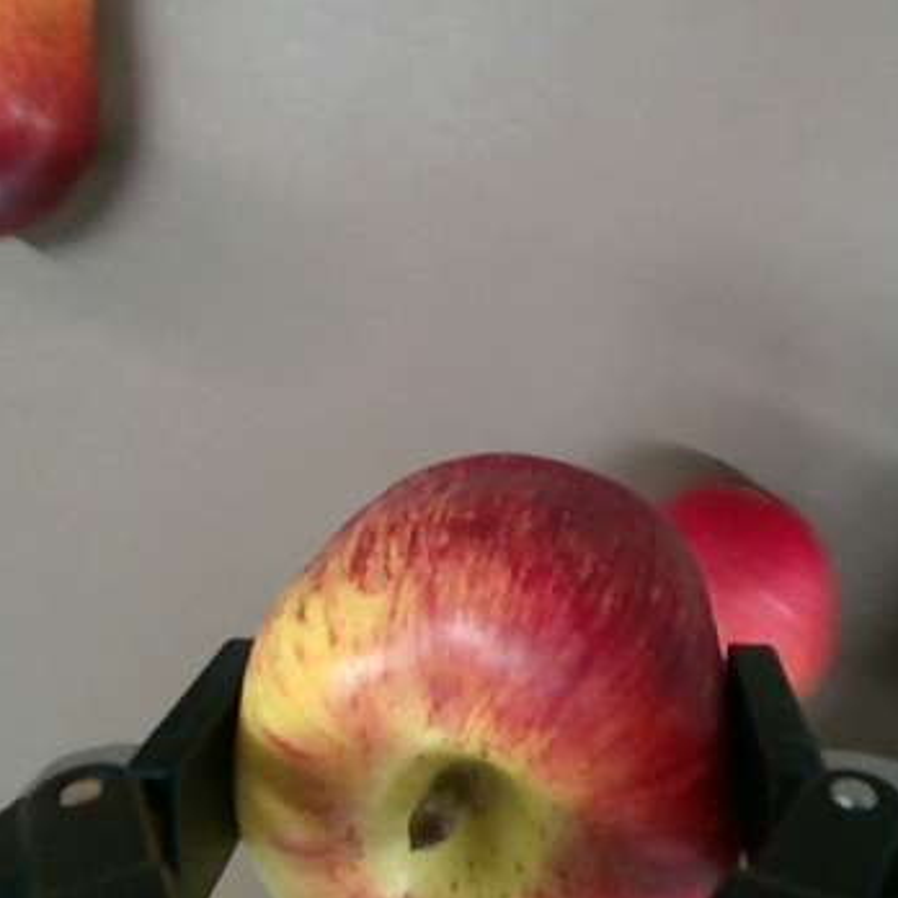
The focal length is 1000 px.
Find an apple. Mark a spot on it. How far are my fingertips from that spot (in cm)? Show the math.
Where the fingertips would meet: pixel (497, 714), depth ≈ 16.4 cm
Apple: pixel (481, 703), depth ≈ 12.2 cm
Ahead = object depth − fingertip depth = 12.2 − 16.4 = -4.2 cm
Right of the fingertips ≈ 0.1 cm
Down from the fingertips ≈ -1.7 cm
Straight-line distance = √(ahead² + right² + down²) = √((-4.2)² + 0.1² + (-1.7)²) = 4.5 cm
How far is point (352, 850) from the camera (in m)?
0.129
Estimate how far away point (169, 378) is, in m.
0.399
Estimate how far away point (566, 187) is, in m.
0.376
